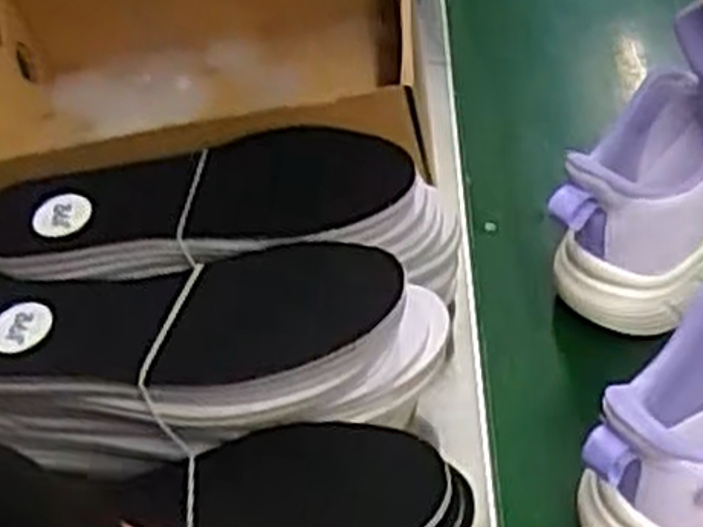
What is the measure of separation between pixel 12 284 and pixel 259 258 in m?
0.113

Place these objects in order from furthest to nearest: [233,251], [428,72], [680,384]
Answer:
[428,72] > [233,251] > [680,384]

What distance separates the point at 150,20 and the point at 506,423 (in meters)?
0.365

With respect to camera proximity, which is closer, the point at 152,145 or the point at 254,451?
the point at 254,451

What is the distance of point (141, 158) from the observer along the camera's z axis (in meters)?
0.583

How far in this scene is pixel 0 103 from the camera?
0.707m

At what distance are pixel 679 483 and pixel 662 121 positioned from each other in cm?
24.3

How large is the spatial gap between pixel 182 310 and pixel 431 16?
0.329 metres

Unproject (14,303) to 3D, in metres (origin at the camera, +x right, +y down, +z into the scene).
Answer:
(-0.143, 0.017, 0.519)

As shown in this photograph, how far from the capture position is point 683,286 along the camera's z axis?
54.0 cm

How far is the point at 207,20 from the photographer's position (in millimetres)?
743

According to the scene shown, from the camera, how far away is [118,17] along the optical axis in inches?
29.68

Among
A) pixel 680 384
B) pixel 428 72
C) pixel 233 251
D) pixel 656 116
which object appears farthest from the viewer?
pixel 428 72

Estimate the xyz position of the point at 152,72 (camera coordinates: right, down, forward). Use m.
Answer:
(-0.125, -0.125, 0.743)

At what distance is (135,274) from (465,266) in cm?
16.0

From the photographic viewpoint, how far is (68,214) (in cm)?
55.8

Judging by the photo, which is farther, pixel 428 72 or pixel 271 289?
pixel 428 72

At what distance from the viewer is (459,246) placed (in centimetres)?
56.1

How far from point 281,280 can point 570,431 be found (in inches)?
6.67

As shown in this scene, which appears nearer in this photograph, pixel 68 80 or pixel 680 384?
pixel 680 384

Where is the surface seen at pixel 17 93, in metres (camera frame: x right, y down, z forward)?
(-0.201, -0.106, 0.726)

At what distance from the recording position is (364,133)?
21.63 inches

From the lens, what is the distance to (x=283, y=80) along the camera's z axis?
73.3cm
